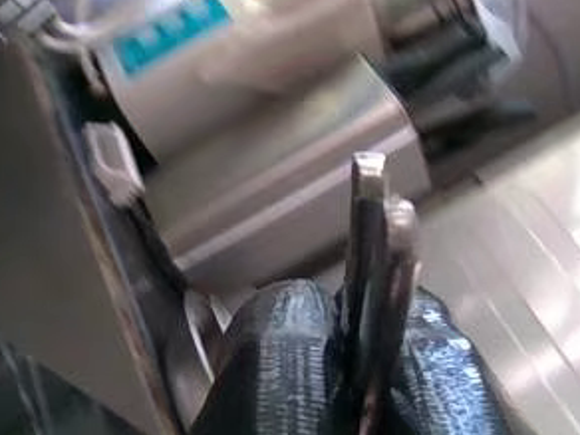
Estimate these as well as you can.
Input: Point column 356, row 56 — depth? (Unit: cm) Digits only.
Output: 68.5
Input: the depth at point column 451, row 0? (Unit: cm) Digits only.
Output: 70.2
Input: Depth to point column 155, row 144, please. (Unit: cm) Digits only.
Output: 68.9
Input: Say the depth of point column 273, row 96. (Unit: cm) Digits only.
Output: 68.6
